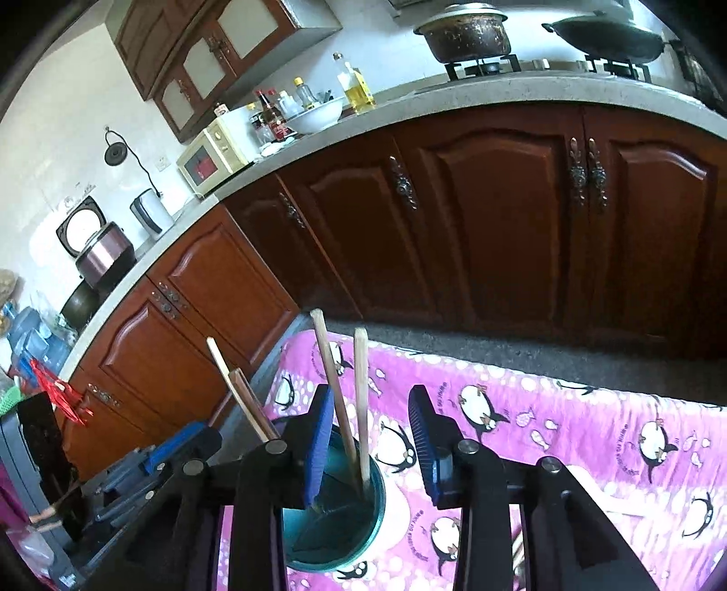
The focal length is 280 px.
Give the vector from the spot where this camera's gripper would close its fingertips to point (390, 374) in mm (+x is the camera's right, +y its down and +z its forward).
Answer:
(26, 21, 183)

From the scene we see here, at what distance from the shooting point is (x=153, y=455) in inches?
5.42

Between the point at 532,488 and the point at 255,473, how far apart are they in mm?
81

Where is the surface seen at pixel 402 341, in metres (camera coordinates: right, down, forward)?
(0.137, 0.069, 1.060)

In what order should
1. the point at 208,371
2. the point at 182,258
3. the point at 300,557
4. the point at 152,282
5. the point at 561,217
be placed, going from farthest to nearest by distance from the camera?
the point at 208,371 → the point at 182,258 → the point at 152,282 → the point at 561,217 → the point at 300,557

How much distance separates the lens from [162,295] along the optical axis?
32.48 inches

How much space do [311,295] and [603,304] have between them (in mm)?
1112

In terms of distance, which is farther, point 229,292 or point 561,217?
point 229,292

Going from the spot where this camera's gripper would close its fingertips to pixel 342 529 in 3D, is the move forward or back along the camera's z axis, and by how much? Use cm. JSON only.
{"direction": "forward", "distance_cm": 3.7}

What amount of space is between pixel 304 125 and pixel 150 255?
684mm

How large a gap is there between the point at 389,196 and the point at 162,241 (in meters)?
0.806

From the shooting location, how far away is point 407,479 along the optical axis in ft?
0.873

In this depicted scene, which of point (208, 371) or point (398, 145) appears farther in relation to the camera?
point (208, 371)

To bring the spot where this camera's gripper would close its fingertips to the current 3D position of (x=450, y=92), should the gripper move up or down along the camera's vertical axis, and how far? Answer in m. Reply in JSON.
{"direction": "up", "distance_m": 0.456}

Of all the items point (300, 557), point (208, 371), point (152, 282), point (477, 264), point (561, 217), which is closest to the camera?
point (300, 557)

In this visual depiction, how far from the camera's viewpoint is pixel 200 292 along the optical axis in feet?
3.130

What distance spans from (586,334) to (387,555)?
79.5 cm

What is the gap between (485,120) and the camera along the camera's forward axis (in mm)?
391

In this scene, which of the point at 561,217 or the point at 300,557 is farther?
the point at 561,217

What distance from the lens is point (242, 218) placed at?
38.95 inches

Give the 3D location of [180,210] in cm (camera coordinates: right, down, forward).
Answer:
(-102.3, -62.4, 120.4)

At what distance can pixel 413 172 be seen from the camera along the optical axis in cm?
56.3

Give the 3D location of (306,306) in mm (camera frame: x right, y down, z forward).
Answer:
(-295, -85, 1351)

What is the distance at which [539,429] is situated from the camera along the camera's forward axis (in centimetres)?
20.9

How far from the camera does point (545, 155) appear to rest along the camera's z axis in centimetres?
38.3

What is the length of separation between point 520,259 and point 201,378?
118.9cm

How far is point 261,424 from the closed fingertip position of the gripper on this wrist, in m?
0.113
